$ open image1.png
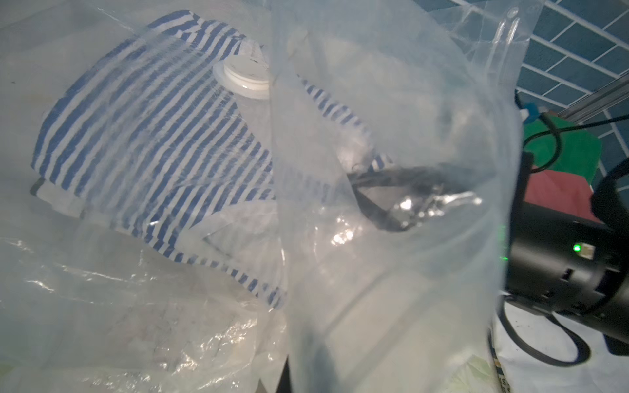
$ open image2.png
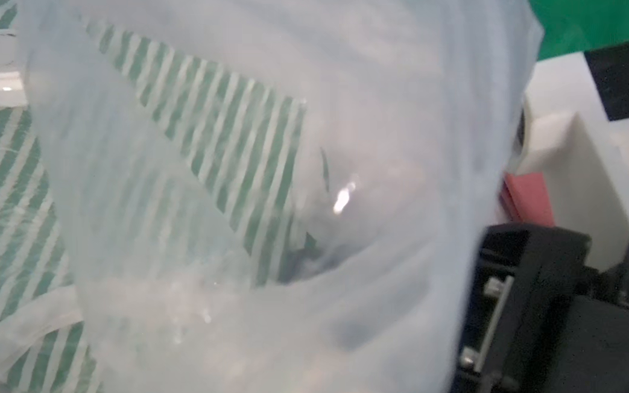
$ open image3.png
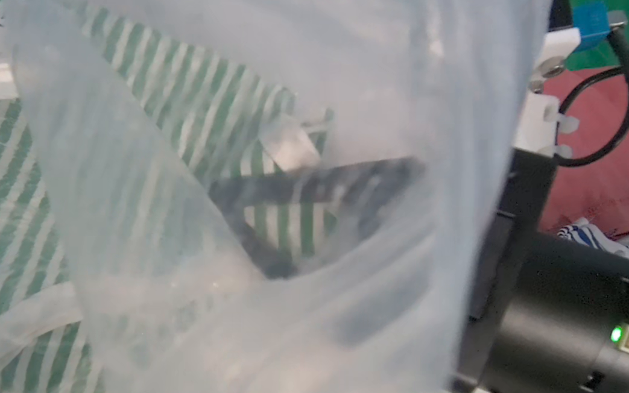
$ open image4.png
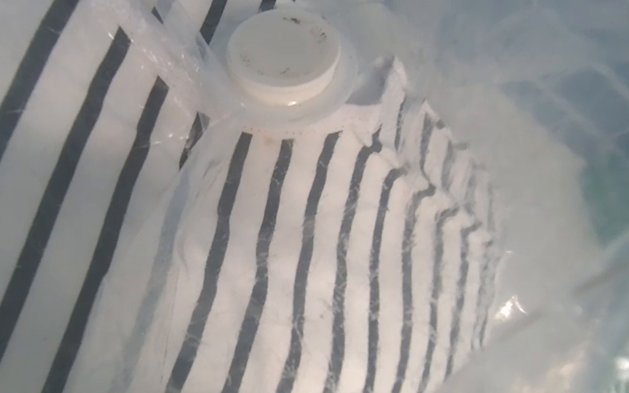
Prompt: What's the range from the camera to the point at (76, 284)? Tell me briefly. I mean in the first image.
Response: Depth: 17.7 centimeters.

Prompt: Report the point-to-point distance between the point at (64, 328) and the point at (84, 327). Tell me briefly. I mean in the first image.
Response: 1.2 centimeters

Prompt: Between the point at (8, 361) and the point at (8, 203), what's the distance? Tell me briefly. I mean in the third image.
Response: Estimated: 7.6 centimeters.

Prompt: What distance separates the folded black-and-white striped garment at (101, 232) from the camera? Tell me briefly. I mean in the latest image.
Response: Depth: 12.7 centimeters.

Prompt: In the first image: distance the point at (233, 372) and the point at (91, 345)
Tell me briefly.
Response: Looks like 11.1 centimeters.

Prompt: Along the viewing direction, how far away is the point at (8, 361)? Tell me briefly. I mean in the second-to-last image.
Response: Roughly 16.1 centimeters.

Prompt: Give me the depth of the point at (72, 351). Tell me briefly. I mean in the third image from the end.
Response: 17.3 centimeters, roughly.

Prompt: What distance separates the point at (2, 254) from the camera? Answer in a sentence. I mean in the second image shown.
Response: That's 17.7 centimeters.

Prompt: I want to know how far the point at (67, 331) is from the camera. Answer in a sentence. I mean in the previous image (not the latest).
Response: I'd say 17.3 centimeters.

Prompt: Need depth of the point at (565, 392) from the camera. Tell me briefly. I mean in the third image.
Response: Around 12.7 centimeters.

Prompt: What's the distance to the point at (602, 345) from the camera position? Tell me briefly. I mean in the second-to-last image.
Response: Roughly 12.6 centimeters.

